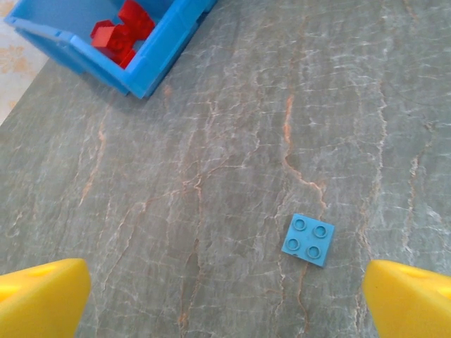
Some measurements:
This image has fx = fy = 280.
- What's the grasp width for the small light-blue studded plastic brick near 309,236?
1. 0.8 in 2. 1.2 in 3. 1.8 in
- 2.
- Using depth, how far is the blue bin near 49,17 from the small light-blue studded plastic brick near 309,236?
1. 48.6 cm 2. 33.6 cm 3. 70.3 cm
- 1.
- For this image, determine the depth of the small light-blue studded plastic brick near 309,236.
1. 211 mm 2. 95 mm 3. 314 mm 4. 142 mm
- 1.
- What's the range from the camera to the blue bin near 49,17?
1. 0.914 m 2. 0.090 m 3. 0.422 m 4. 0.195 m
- 3.
